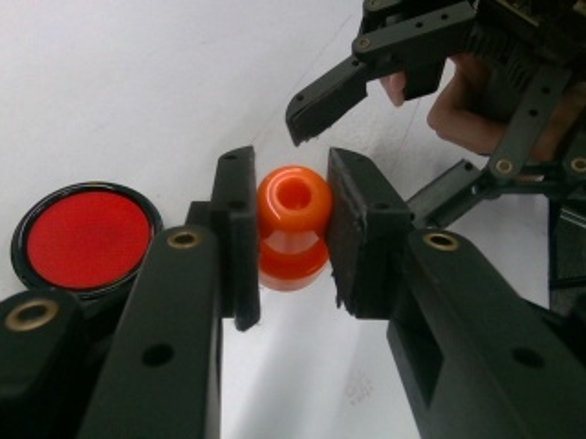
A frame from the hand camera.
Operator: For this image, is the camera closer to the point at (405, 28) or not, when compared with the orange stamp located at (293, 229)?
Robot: No.
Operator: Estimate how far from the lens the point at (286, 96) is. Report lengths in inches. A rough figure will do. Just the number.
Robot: 12
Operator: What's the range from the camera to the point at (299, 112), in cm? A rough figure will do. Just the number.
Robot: 16
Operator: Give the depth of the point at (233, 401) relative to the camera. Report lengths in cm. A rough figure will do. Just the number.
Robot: 17
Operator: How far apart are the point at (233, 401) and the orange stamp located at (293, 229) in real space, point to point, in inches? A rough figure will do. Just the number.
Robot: 4
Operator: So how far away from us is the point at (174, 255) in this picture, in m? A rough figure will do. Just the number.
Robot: 0.07
